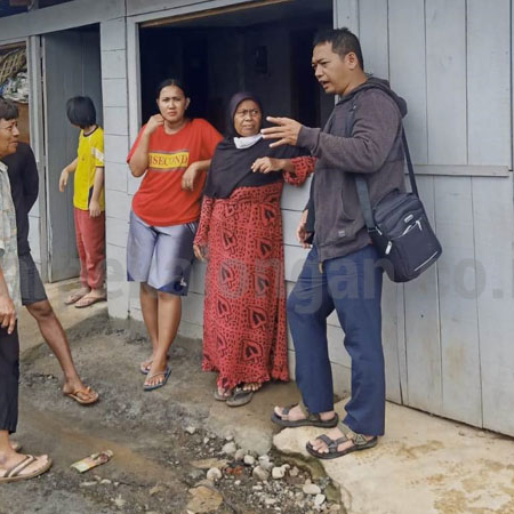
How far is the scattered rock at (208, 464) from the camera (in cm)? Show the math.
Edge pixels: (191, 465), (227, 461)
Real size ≈ 19.5 cm
Size in pixels = √((227 - 191)² + (465 - 461)²) = 36 px
Focal length ≈ 780 px
Distance from the camera = focal length × real size / size in pixels = 780 × 19.5 / 36 = 422.5 cm
